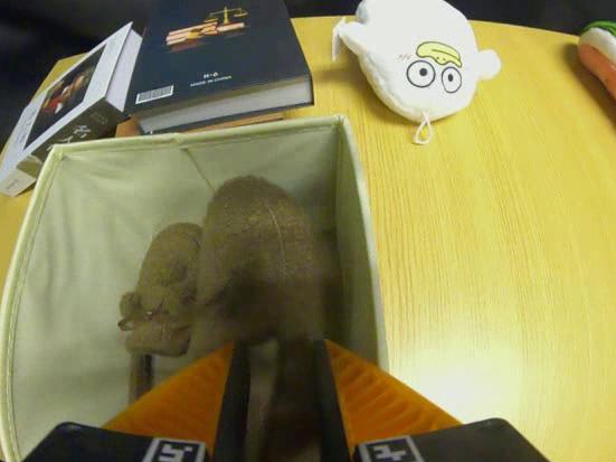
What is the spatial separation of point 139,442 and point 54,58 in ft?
2.606

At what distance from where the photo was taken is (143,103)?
0.934 feet

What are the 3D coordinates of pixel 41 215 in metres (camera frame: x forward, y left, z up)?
(0.183, 0.163, 0.007)

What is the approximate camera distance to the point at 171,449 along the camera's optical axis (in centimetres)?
6.8

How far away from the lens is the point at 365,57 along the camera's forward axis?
1.134 feet

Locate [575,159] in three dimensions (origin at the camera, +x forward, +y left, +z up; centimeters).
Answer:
(35.0, -32.6, 9.0)

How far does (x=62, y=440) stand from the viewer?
6.1 cm

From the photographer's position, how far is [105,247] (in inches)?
9.58

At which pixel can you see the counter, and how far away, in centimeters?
[545,267], 30.4 centimeters

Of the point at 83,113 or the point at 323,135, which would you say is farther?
the point at 83,113

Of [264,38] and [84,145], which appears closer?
[84,145]

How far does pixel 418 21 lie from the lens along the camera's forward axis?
31.3cm

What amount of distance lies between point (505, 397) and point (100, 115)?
49.3 cm

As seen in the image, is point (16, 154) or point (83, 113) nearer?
point (83, 113)

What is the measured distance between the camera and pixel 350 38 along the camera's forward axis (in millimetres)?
331

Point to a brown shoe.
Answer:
(262, 256)

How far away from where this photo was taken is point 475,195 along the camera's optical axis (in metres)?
0.344

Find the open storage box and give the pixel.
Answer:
[54,256]

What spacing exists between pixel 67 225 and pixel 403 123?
13.80 inches

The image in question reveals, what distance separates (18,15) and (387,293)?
2.633ft
